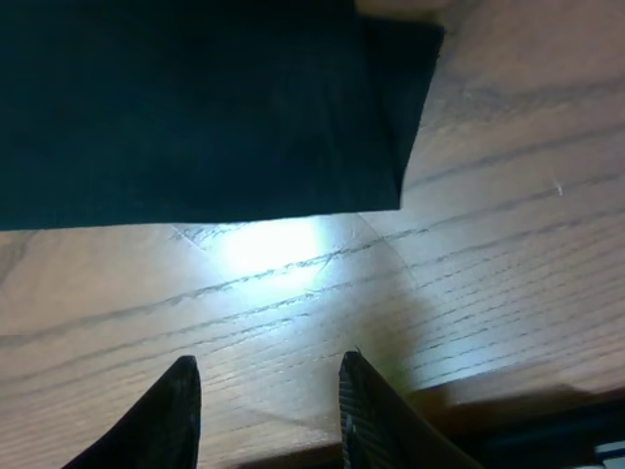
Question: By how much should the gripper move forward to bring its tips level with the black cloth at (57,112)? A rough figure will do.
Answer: 8 centimeters.

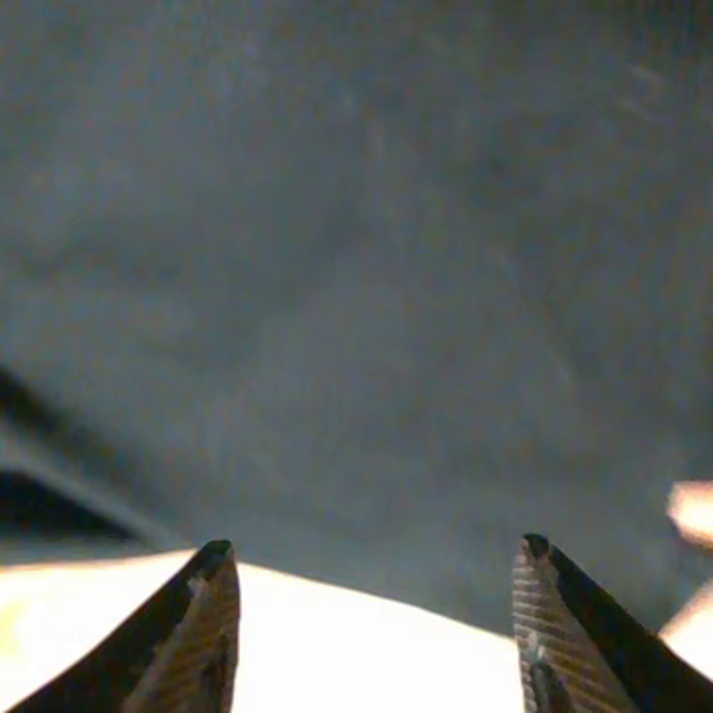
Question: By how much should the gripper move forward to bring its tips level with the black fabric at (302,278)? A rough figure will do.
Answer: 14 centimeters.

